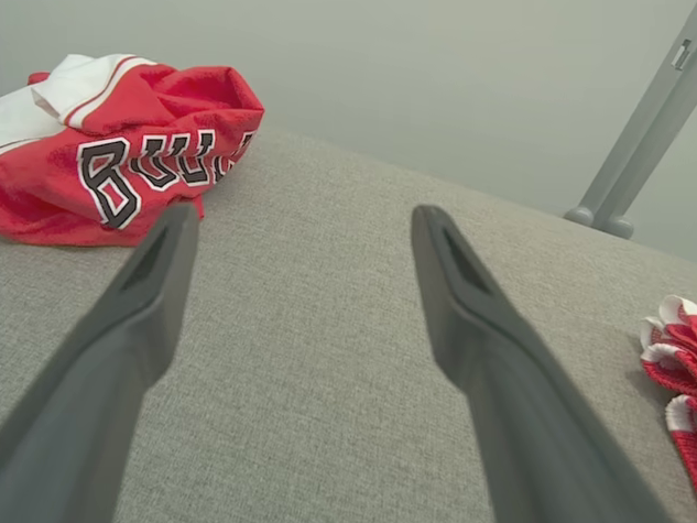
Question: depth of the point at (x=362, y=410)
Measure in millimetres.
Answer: Depth: 260 millimetres.

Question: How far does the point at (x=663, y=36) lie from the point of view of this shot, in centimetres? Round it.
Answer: About 63 centimetres from the camera.

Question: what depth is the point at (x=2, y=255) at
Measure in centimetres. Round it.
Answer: I'd say 26 centimetres.

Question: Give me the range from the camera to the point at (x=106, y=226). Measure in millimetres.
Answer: Maybe 270 millimetres.

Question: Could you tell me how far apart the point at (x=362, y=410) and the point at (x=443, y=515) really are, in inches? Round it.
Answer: Roughly 2 inches.

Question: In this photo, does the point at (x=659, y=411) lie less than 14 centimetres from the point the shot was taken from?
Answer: no

